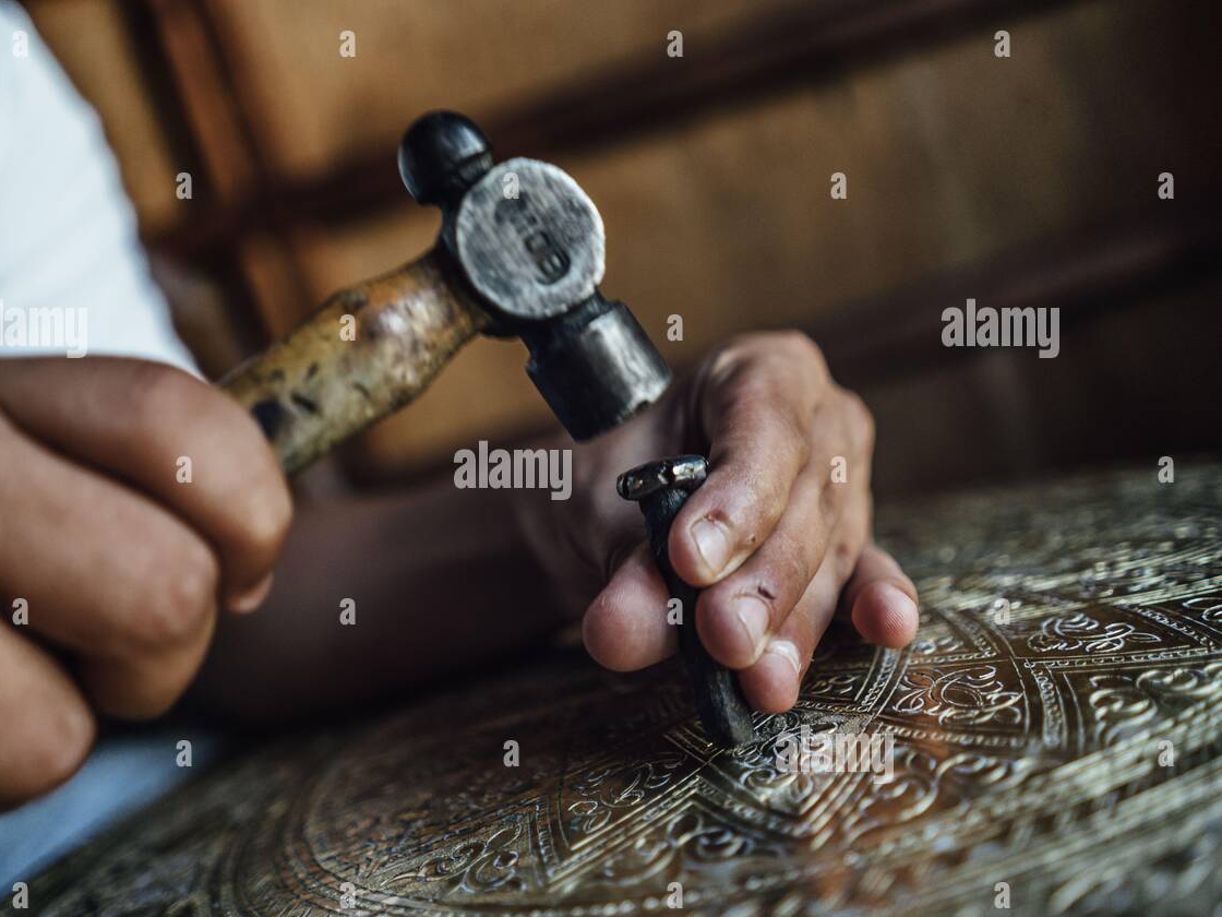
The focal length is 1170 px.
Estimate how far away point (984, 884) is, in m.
0.184
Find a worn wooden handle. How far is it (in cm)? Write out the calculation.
Position in the image: (356, 359)
Endpoints: (259, 421), (460, 292)
Size in pixels = √((460 − 259)² + (421 − 292)²) = 239 px
Physical size ≈ 5.4 cm
Distance = focal length × physical size / size in pixels = 1170 × 5.4 / 239 = 26.4 cm
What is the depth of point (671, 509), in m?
0.239
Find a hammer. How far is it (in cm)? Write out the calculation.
Position in the image: (455, 300)
Endpoints: (234, 397), (603, 249)
Size in pixels = √((603 − 234)² + (397 − 249)²) = 398 px
Physical size ≈ 9.0 cm
Distance = focal length × physical size / size in pixels = 1170 × 9.0 / 398 = 26.5 cm
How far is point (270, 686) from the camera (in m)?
0.386
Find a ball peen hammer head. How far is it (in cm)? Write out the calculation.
Position in the image: (536, 272)
Endpoints: (428, 112), (632, 414)
Size in pixels = √((632 − 428)² + (414 − 112)²) = 364 px
Physical size ≈ 8.0 cm
Distance = focal length × physical size / size in pixels = 1170 × 8.0 / 364 = 25.7 cm
